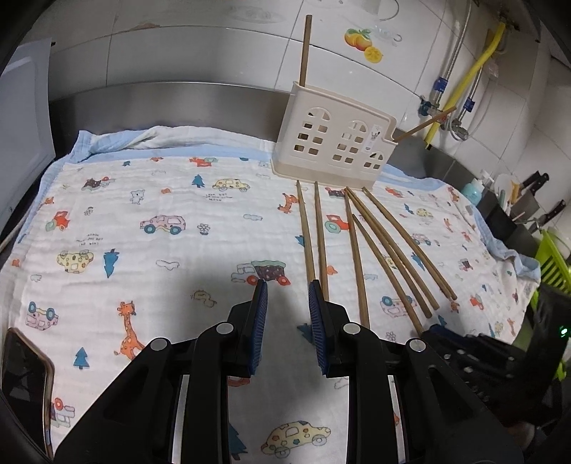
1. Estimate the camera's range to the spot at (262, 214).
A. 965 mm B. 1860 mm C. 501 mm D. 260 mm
D. 260 mm
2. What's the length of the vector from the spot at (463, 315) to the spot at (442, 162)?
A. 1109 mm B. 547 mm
B. 547 mm
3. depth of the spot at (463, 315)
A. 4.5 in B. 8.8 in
B. 8.8 in
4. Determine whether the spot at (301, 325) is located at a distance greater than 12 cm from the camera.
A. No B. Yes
B. Yes
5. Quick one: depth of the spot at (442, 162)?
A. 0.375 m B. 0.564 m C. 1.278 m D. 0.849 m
B. 0.564 m
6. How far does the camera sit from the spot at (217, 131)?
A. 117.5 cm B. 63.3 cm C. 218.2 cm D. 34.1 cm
D. 34.1 cm
